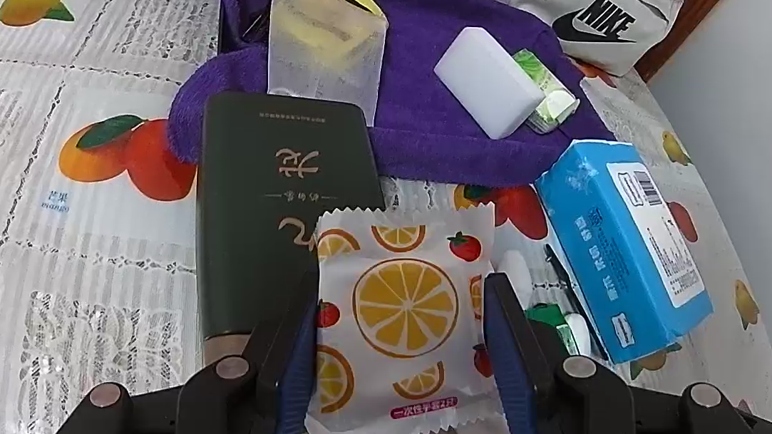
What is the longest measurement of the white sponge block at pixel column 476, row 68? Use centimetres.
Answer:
8.3 centimetres
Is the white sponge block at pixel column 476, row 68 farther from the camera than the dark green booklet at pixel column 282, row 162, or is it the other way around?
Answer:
The white sponge block
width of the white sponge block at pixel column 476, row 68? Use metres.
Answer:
0.054 metres
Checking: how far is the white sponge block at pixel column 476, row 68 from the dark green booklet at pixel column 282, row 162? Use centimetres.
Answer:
20.3 centimetres
